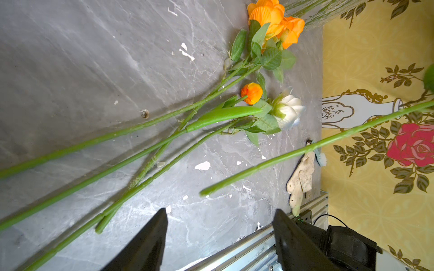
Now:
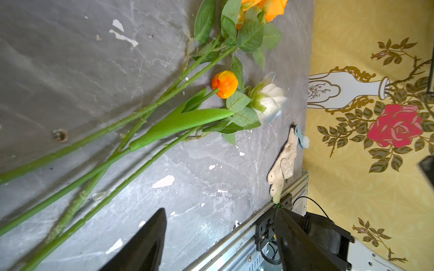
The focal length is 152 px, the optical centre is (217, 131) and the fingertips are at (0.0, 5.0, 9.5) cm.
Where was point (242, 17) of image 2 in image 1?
[265, 44]
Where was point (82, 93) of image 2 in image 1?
[160, 88]
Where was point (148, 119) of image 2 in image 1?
[198, 111]
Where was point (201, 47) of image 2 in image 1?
[235, 64]
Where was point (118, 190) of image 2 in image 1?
[173, 163]
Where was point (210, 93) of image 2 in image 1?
[240, 99]
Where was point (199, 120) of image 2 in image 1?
[236, 114]
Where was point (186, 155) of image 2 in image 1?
[220, 147]
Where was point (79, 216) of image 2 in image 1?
[149, 174]
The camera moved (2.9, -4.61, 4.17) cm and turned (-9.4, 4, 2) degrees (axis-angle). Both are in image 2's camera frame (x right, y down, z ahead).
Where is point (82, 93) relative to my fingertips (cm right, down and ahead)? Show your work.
Same point in image 1: (160, 88)
Lens distortion: small
With the camera's turn undone = (160, 88) rotated by (9.4, -4, -2) degrees = (141, 60)
Parallax in x = 141 - 82 = 59 px
Pixels from centre = 141 - 217 = -76 px
Depth = (focal length × move right - pixels from centre × move ahead) / parallax = (152 × 2.9 - (-76) × 4.17) / 59 = (440.8 - (-316.92)) / 59 = 757.72 / 59 = 12.8 cm
Right of the camera ≈ -11.4 cm
Down from the camera ≈ -3.0 cm
From the fingertips = (right, down, depth) - fingertips = (-11.4, -3.0, 12.8) - (0.0, 5.0, 9.5) = (-11.4, -8.0, 3.3) cm
Would the fingertips close on that exact spot? no
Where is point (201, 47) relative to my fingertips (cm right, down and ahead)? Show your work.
Same point in image 1: (235, 64)
Lens distortion: small
With the camera's turn undone = (235, 64) rotated by (9.4, -4, -2) degrees = (222, 32)
Parallax in x = 222 - 201 = 21 px
Pixels from centre = 222 - 217 = 5 px
Depth = (focal length × move right - pixels from centre × move ahead) / parallax = (152 × 2.9 - 5 × 4.17) / 21 = (440.8 - 20.85) / 21 = 419.95 / 21 = 20.0 cm
Right of the camera ≈ -2.1 cm
Down from the camera ≈ -10.4 cm
From the fingertips = (right, down, depth) - fingertips = (-2.1, -10.4, 20.0) - (0.0, 5.0, 9.5) = (-2.1, -15.4, 10.5) cm
Would the fingertips close on that exact spot? no
